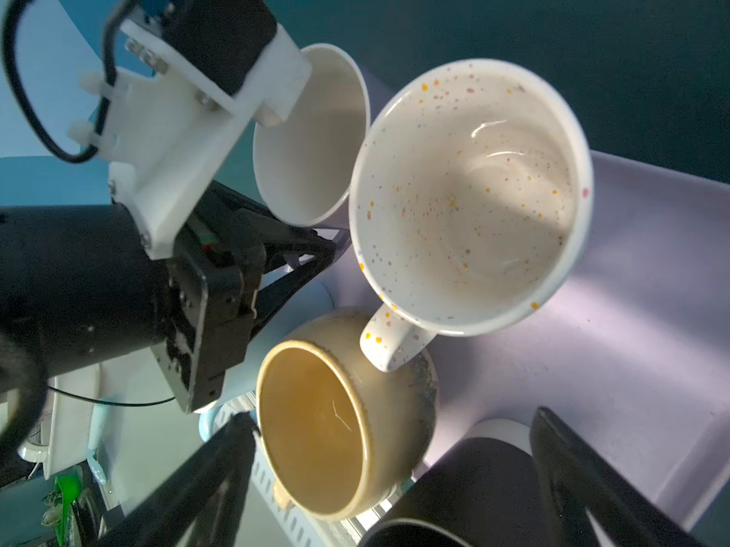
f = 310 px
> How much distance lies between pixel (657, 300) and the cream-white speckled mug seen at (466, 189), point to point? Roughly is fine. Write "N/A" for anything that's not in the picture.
0.11 meters
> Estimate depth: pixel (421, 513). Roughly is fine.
0.12 meters
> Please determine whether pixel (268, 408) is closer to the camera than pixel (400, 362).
no
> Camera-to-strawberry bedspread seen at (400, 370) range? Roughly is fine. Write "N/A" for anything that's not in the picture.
N/A
